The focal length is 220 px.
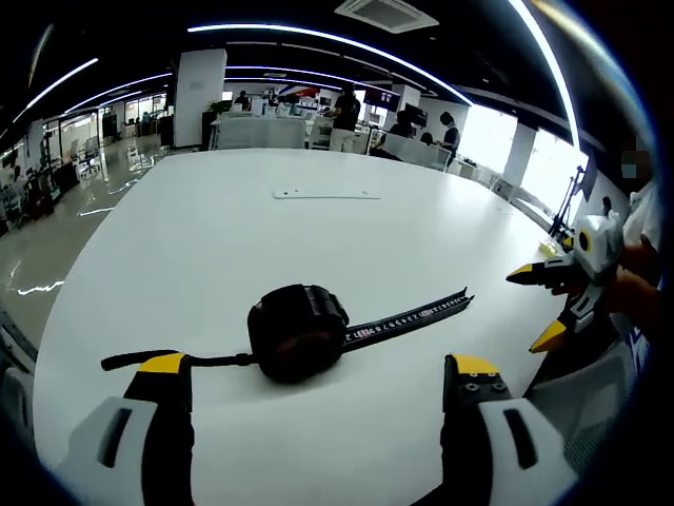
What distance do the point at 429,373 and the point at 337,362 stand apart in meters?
0.11

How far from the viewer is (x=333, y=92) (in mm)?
5292

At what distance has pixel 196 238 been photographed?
0.33 m

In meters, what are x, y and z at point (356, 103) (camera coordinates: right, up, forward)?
(0.404, 2.124, 2.534)

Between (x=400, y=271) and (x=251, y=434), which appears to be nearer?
(x=251, y=434)

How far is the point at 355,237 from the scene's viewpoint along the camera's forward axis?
412 millimetres

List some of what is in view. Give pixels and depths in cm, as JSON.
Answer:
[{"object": "white counter", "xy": [211, 231], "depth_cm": 35.3}, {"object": "tape measure", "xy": [299, 332], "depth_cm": 15.4}]

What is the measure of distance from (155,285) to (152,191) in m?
0.40

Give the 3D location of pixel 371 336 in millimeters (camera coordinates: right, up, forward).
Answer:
(49, -89, 235)

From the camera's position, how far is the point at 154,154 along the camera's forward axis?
10.080 feet

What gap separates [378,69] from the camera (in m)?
4.25

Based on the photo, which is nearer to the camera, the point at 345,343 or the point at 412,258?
the point at 345,343

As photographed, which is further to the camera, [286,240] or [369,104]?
[369,104]

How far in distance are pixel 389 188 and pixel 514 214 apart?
1101 mm

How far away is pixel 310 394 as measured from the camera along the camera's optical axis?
179 millimetres

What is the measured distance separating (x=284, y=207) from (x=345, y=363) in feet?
1.16

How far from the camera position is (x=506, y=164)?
394.5 centimetres

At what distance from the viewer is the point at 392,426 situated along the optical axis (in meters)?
0.16
